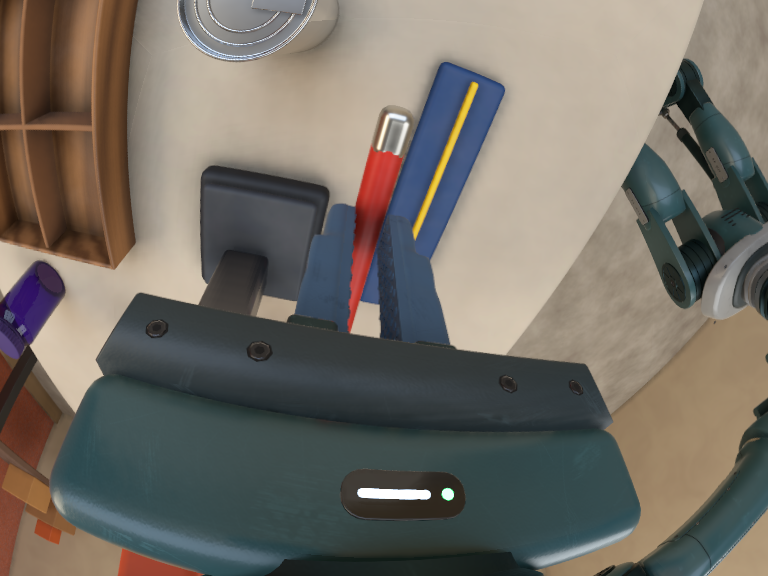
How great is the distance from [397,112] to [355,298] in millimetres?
93

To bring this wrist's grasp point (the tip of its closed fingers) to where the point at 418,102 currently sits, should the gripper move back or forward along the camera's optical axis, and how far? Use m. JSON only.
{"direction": "forward", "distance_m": 0.105}

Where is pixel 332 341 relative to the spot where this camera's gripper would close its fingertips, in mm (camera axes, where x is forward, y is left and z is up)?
(-85, 2, -36)

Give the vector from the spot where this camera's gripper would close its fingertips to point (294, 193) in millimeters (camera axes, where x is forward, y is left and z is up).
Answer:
(129, 69, 55)

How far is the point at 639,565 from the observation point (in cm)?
15.9

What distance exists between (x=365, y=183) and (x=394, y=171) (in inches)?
0.51

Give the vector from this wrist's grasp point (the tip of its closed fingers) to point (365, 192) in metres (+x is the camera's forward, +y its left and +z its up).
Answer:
(-0.012, 0.000, 0.013)

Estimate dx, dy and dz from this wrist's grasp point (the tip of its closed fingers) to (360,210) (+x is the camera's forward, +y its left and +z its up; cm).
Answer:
(-0.7, 0.2, 0.7)

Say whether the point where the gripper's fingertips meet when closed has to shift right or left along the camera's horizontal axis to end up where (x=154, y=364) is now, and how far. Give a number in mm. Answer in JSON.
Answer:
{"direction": "left", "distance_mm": 32}

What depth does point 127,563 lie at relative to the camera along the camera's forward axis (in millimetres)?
96

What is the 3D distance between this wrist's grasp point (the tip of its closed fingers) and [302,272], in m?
0.186

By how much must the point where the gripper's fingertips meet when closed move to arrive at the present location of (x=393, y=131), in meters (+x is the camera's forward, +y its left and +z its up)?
(-0.030, -0.011, 0.033)

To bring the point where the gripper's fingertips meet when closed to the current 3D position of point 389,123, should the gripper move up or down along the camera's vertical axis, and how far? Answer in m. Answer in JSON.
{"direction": "up", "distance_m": 0.035}

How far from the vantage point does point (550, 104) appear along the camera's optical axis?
0.834 ft

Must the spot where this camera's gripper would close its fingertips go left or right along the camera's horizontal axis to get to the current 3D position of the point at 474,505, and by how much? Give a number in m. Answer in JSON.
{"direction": "right", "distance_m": 0.022}

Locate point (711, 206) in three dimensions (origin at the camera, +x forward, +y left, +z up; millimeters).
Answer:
(1198, -1738, 432)

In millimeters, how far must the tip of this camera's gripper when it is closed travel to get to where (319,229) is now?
166

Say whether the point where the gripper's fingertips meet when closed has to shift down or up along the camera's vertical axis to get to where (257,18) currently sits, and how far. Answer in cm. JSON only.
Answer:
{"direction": "up", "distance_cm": 9.4}

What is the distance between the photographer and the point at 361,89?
24.6cm
